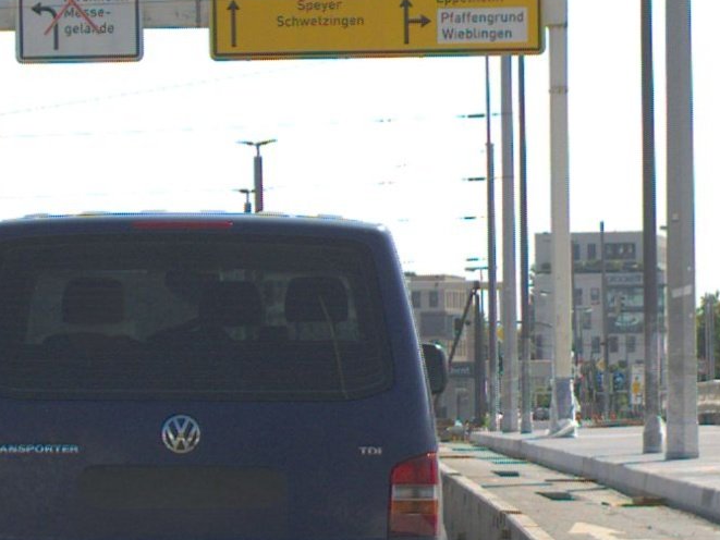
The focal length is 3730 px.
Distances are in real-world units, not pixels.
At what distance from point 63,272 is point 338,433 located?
1.05 metres

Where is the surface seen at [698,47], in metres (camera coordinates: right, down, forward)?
(3.97, -2.59, 44.01)

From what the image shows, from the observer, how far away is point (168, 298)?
486 inches

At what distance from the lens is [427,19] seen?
213ft

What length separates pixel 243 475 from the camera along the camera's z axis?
12.3m

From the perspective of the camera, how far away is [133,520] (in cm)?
1239

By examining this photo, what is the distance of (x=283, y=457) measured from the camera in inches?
485

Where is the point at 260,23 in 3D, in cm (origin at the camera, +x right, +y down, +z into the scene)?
(-173, -426, 6499)

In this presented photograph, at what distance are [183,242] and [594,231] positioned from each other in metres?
52.8

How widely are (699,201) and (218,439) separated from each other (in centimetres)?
3197

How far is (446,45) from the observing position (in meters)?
65.0

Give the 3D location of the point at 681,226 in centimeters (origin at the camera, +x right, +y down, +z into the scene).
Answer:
(411, -54, 4795)

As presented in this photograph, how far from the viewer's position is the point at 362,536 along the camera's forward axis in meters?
12.3

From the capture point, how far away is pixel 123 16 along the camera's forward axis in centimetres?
6503

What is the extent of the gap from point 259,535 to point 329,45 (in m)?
52.9

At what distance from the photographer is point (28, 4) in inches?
2566
